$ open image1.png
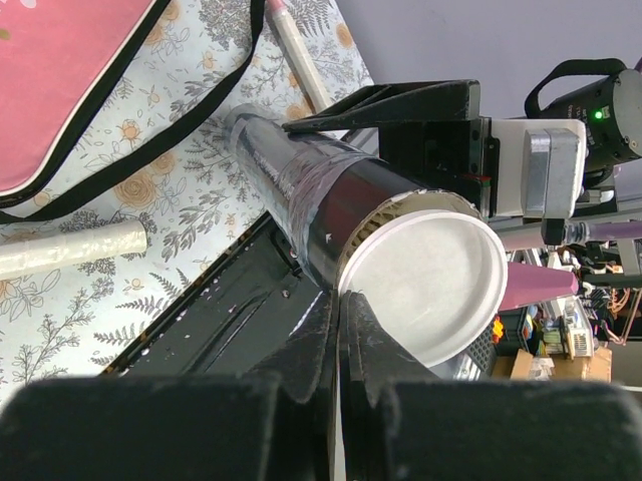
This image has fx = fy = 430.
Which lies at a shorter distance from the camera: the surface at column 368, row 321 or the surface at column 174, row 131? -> the surface at column 368, row 321
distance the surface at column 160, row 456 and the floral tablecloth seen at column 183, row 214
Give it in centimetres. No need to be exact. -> 45 cm
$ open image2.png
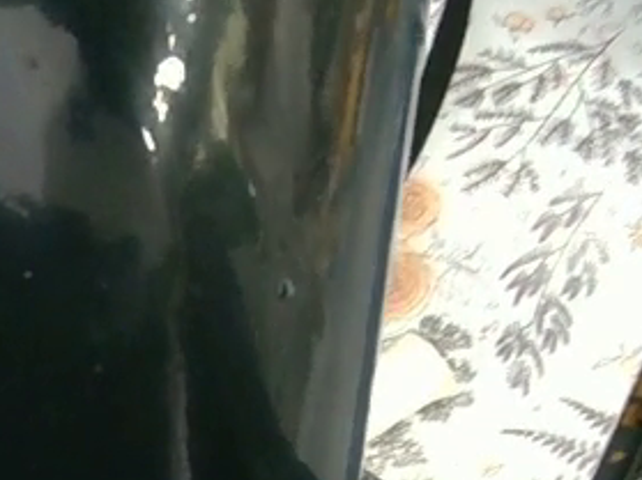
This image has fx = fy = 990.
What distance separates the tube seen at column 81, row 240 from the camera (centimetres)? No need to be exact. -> 7 cm
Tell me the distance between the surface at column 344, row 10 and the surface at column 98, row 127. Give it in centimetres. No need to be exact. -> 2 cm
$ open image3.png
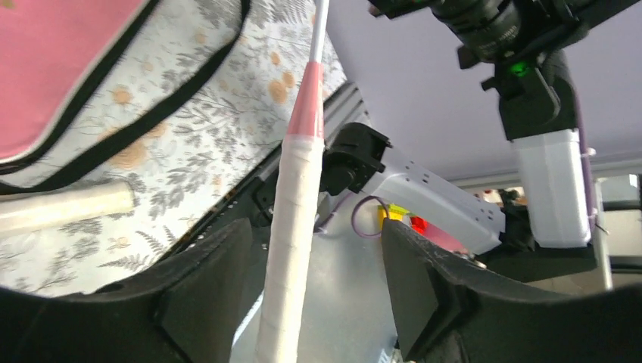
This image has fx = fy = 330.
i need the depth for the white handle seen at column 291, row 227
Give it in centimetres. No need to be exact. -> 18 cm
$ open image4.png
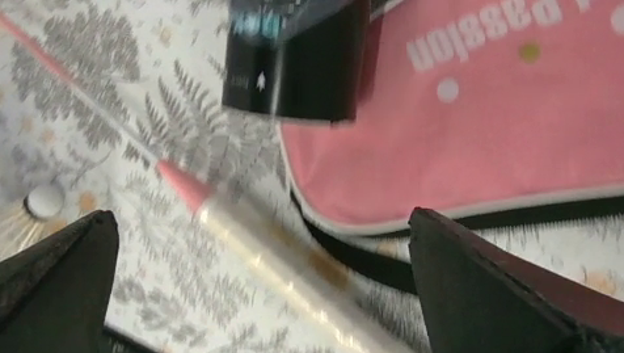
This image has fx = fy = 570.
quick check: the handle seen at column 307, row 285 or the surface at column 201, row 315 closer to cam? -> the handle seen at column 307, row 285
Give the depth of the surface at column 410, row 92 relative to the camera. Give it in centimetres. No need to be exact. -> 28 cm
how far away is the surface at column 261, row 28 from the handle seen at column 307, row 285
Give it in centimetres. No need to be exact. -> 15 cm
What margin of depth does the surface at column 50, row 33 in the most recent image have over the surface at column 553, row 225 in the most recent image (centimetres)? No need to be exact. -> 15 cm
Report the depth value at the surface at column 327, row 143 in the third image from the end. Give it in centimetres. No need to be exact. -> 8 cm
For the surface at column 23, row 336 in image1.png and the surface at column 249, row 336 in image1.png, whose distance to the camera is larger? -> the surface at column 249, row 336 in image1.png
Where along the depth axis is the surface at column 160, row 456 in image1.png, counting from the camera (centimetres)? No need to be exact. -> 3 cm
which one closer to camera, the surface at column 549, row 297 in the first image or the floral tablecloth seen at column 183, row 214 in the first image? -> the floral tablecloth seen at column 183, row 214 in the first image
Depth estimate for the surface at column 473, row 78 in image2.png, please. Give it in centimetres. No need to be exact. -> 51 cm
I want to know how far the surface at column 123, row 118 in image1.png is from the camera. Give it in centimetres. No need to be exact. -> 42 cm
